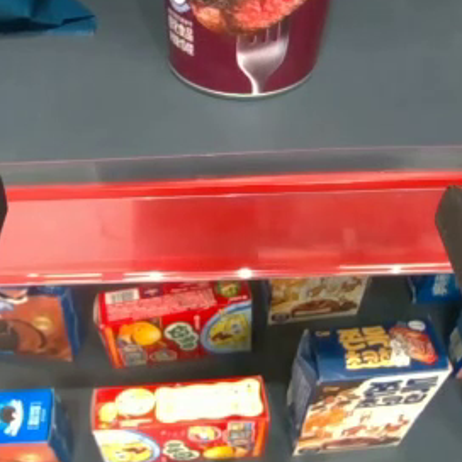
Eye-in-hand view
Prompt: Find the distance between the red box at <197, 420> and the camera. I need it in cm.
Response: 44.9

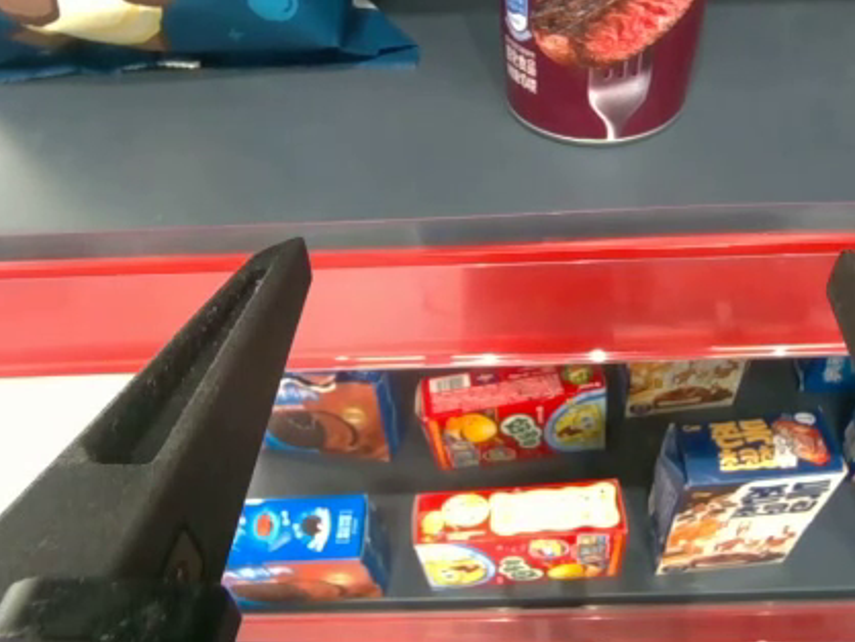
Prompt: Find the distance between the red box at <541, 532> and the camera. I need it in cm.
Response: 44.9

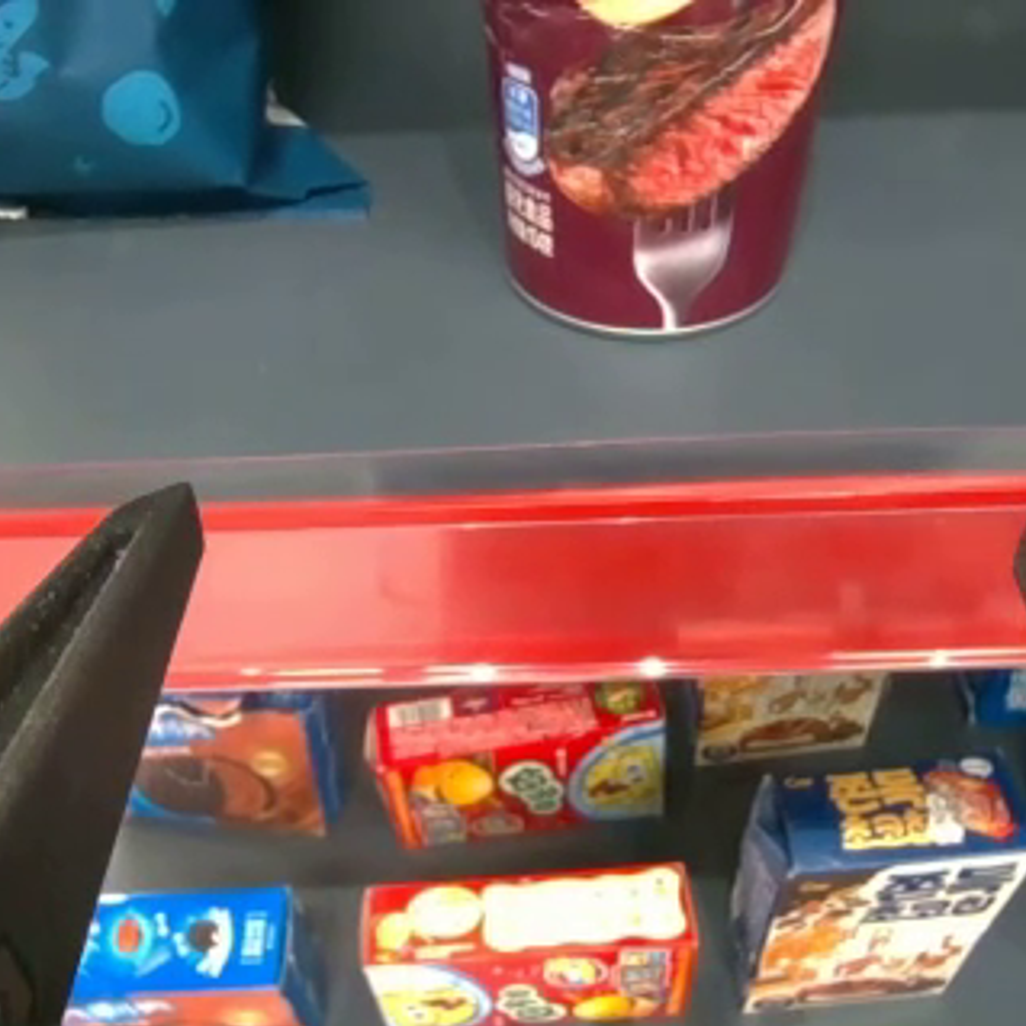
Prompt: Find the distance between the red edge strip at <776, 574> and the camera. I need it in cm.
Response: 20.6

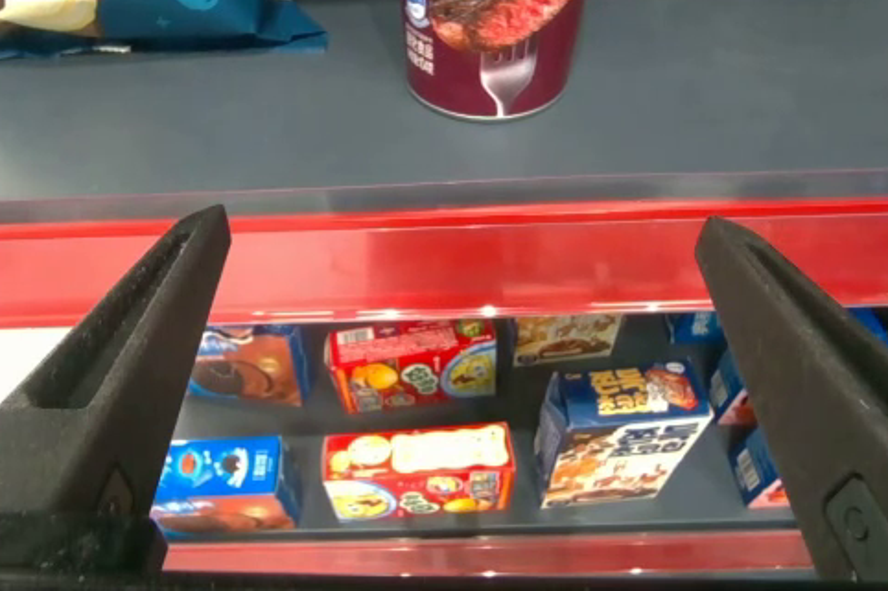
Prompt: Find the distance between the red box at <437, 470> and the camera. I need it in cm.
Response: 44.9

